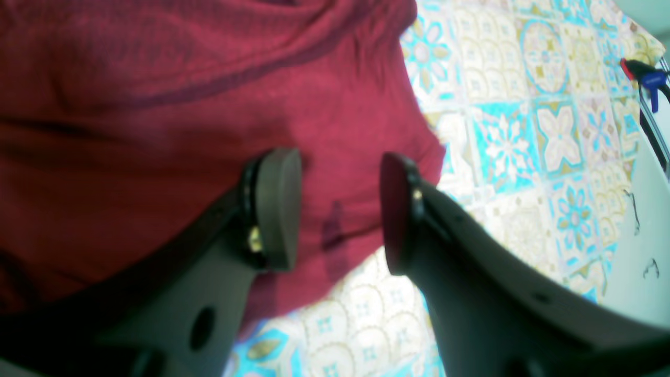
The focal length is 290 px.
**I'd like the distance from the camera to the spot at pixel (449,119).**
around 245 mm

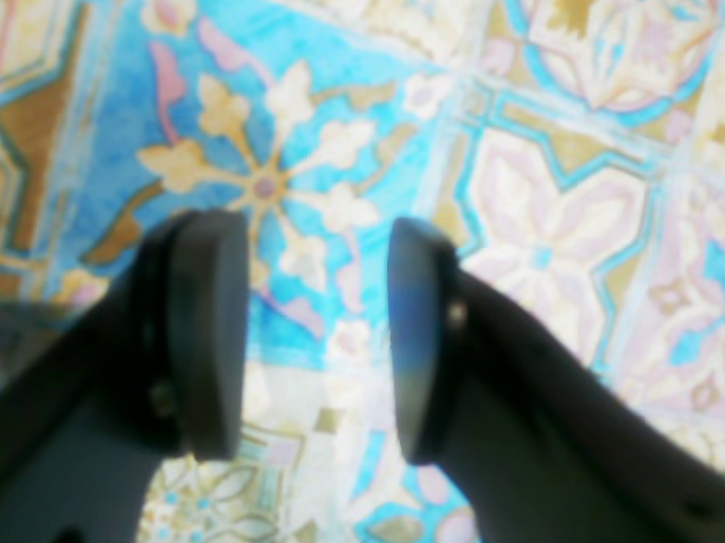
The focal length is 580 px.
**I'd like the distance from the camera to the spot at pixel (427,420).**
around 92 mm

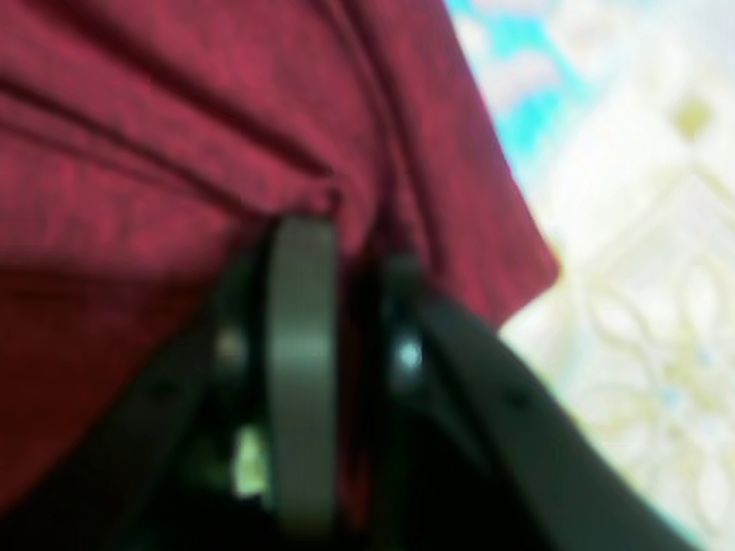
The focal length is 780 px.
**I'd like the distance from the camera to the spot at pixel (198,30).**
around 109 mm

